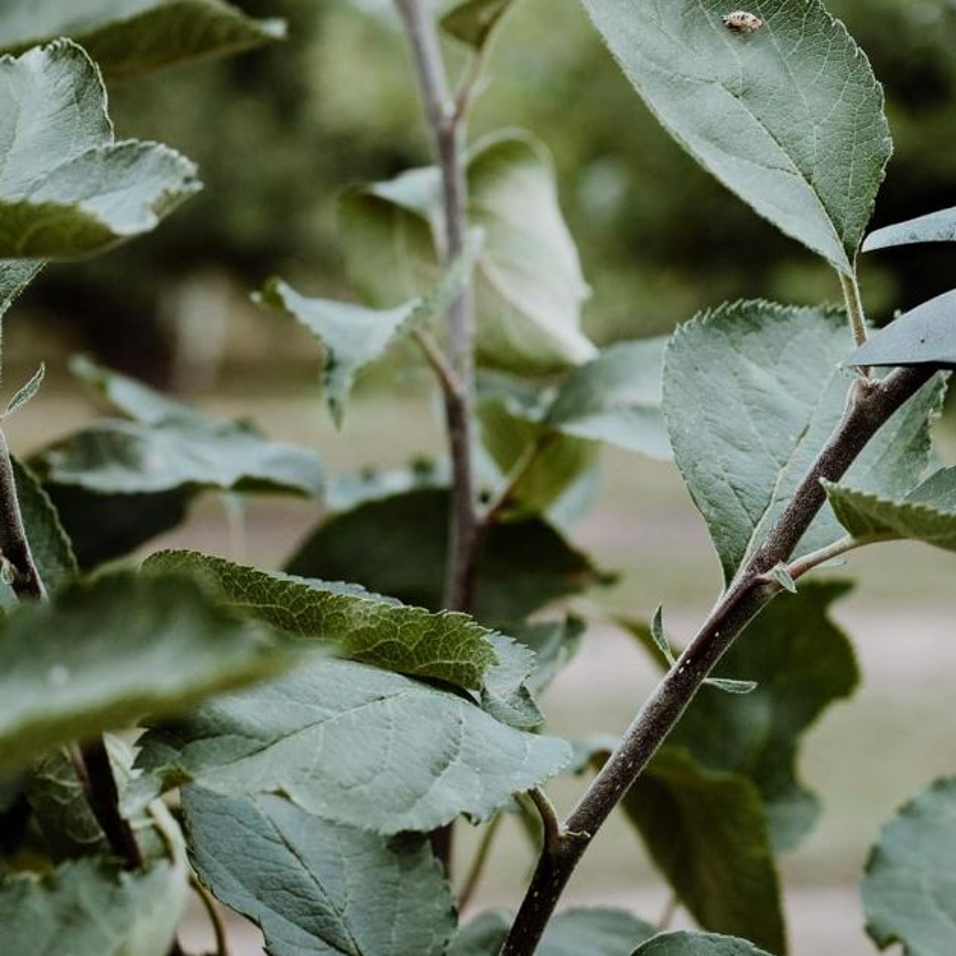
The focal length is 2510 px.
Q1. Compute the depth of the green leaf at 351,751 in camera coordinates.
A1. roughly 39.7 centimetres

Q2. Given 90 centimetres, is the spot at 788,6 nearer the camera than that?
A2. yes

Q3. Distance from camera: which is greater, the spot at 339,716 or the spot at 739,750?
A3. the spot at 739,750

